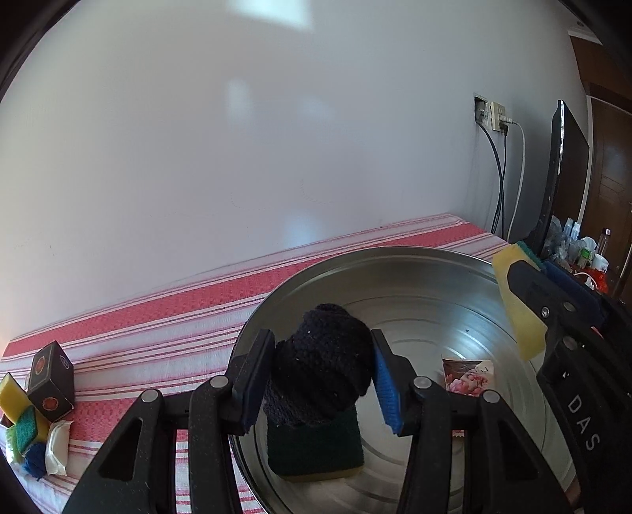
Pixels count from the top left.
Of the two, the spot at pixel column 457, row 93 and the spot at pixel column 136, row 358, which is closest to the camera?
The spot at pixel column 136, row 358.

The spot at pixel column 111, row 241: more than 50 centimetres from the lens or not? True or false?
False.

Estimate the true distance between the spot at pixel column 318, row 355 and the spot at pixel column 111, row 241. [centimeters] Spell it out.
Thirty-seven centimetres.

